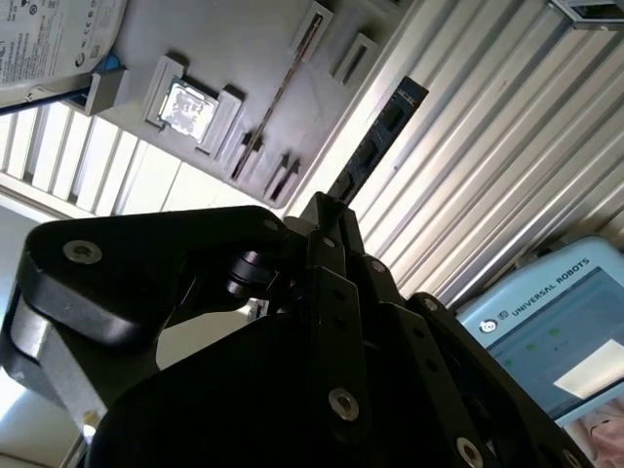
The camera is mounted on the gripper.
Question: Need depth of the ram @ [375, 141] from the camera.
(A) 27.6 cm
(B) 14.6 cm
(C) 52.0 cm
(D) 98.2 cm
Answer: B

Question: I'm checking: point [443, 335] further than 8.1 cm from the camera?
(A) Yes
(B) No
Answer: A

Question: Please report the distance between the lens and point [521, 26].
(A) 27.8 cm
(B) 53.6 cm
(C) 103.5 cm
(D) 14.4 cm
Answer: A

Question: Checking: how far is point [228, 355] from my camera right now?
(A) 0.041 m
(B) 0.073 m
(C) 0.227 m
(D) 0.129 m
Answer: B

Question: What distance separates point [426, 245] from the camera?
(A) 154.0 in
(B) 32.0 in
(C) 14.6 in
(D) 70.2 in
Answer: C

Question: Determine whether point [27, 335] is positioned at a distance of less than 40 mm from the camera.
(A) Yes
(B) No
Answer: B

